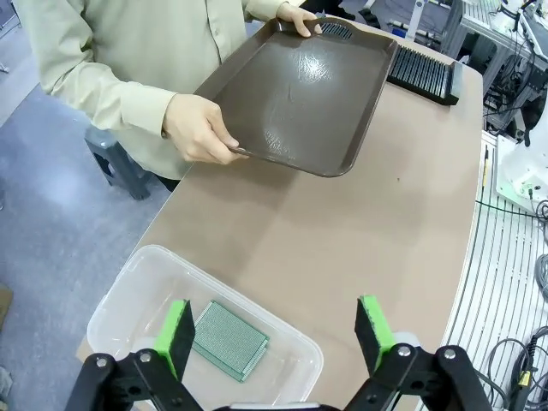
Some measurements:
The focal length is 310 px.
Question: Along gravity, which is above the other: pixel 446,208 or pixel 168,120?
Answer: Pixel 168,120.

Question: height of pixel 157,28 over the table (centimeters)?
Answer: 27.2 cm.

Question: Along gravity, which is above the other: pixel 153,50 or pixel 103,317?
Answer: Pixel 153,50.

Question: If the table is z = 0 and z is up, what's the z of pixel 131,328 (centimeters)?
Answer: 0.0 cm.

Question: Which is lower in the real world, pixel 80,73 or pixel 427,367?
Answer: Pixel 80,73.

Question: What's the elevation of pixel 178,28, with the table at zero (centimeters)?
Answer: 25.3 cm.

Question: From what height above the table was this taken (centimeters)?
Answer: 52.8 cm.

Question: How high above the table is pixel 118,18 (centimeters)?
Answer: 31.9 cm.

